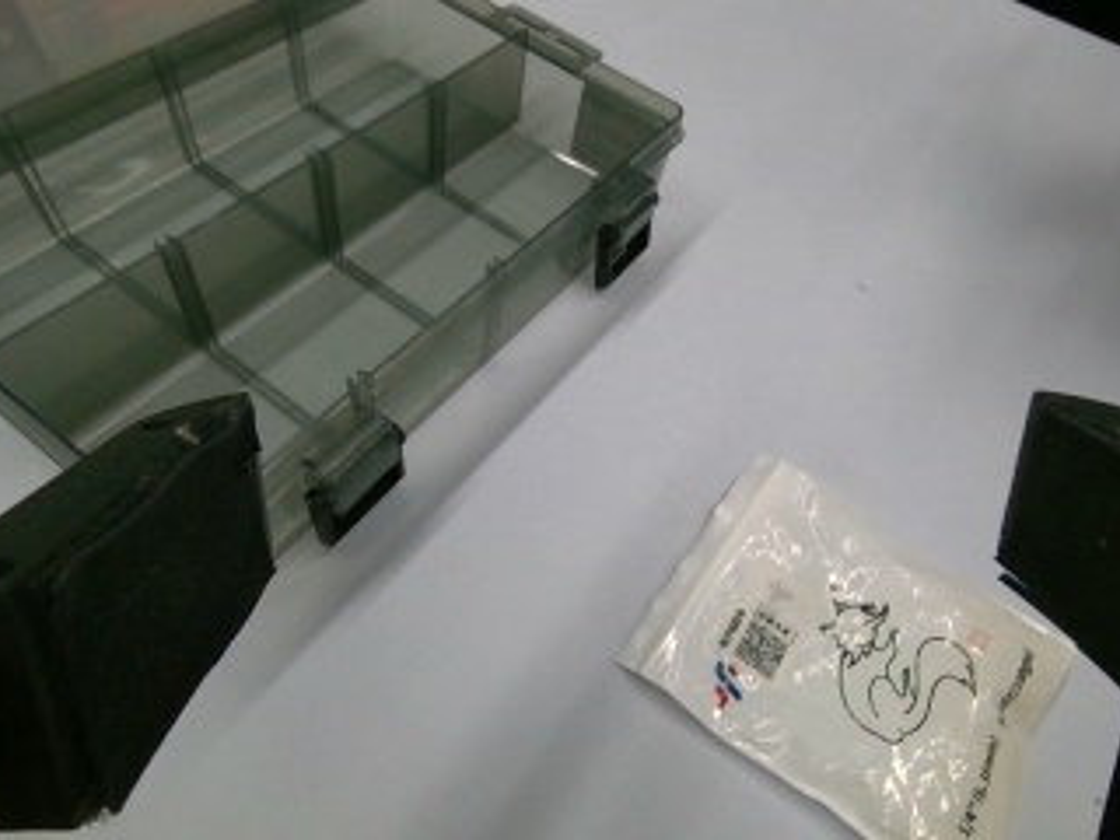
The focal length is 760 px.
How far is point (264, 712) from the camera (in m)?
0.165
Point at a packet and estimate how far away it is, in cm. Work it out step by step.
Location: (862, 673)
Edges: (685, 559), (1021, 773)
Apparent size = sqrt((1021 - 685)**2 + (773 - 559)**2) = 398 px
Real size ~ 9.7 cm
Distance = focal length * real size / apparent size = 760 * 9.7 / 398 = 18.5 cm
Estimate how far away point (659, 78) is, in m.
0.327
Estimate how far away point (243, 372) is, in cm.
21.1
